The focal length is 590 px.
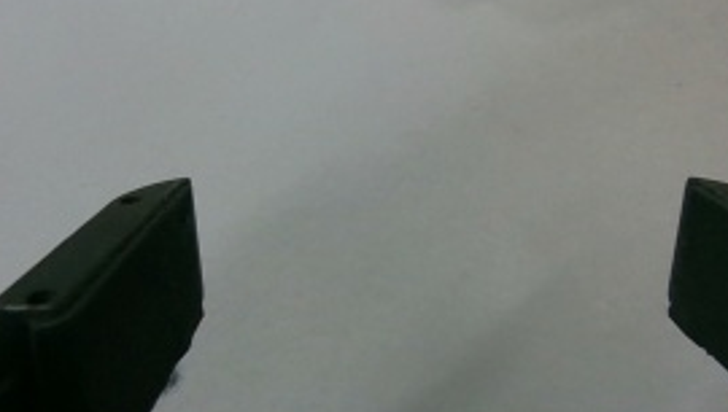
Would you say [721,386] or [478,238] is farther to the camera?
[478,238]

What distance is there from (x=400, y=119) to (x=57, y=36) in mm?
172

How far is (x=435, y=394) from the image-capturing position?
153 millimetres

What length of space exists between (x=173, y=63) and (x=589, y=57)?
0.161 m

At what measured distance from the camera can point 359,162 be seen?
0.193m

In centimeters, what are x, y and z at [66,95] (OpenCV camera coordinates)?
(-12.3, -4.6, 24.4)

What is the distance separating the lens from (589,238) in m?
0.162

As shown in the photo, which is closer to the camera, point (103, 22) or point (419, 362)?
point (419, 362)

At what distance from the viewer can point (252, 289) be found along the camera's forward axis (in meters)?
0.181

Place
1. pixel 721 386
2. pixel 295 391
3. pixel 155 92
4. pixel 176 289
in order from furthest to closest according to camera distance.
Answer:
pixel 155 92
pixel 295 391
pixel 721 386
pixel 176 289

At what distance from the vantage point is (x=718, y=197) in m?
0.085

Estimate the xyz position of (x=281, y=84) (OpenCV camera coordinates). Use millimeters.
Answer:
(-31, -46, 218)

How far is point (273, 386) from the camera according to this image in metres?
0.165

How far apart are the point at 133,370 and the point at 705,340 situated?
0.084 m

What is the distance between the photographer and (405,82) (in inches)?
8.05

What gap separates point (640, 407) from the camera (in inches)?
5.49

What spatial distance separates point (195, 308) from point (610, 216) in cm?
11.8

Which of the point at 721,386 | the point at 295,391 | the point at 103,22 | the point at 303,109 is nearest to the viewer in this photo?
the point at 721,386

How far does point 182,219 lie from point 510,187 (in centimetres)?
11.1

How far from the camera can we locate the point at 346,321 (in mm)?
168

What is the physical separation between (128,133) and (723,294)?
20.4 cm

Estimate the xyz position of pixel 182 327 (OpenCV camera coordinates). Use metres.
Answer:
(-0.027, 0.018, 0.091)

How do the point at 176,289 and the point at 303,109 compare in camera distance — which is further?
the point at 303,109
